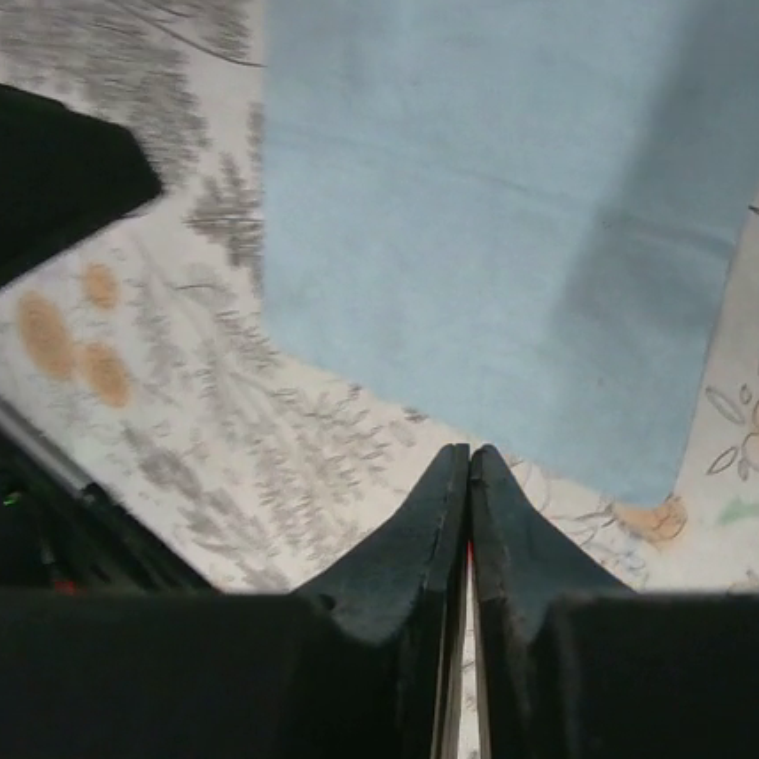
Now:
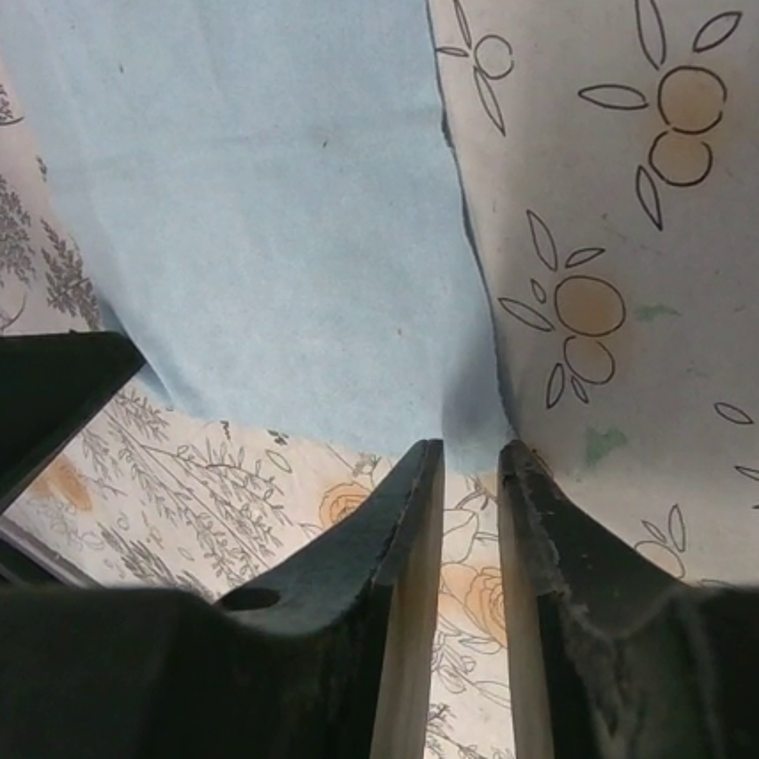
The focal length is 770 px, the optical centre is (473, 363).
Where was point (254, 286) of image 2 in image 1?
[462, 296]
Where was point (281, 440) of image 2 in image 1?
[416, 418]
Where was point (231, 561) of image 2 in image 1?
[288, 497]
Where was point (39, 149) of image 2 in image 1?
[265, 99]
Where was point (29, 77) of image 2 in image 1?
[291, 39]
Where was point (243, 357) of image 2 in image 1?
[414, 344]
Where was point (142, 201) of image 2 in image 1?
[371, 187]
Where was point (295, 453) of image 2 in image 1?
[425, 432]
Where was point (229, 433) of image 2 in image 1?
[357, 396]
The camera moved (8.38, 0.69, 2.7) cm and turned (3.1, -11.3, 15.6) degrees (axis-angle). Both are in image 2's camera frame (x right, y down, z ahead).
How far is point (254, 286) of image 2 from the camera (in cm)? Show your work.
In image 1: (462, 296)
Lens distortion: small
With the camera's turn undone = (462, 296) rotated by (-3.1, 11.3, -15.6) degrees = (601, 321)
Parallax in x = 601 - 254 = 347 px
Pixels from centre = 601 - 473 = 128 px
Depth = (focal length * move right - pixels from centre * move ahead) / parallax = (770 * 8.38 - 128 * 2.7) / 347 = (6452.6 - 345.6) / 347 = 6107 / 347 = 17.6 cm
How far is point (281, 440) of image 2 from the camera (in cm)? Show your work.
In image 1: (416, 418)
Lens distortion: small
With the camera's turn undone = (416, 418) rotated by (-3.1, 11.3, -15.6) degrees = (590, 453)
Parallax in x = 590 - 281 = 309 px
Pixels from centre = 590 - 473 = 117 px
Depth = (focal length * move right - pixels from centre * move ahead) / parallax = (770 * 8.38 - 117 * 2.7) / 309 = (6452.6 - 315.9) / 309 = 6136.7 / 309 = 19.9 cm
